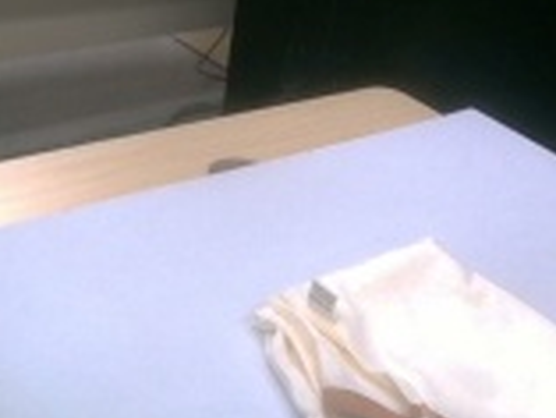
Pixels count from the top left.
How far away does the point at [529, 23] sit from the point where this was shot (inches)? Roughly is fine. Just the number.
49
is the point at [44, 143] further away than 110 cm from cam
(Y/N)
Y
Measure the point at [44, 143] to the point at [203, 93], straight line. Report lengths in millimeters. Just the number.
523
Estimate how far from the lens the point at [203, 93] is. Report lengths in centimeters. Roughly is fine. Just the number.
214
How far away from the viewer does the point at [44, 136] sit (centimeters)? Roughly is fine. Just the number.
181
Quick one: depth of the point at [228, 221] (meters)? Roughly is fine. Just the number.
0.49
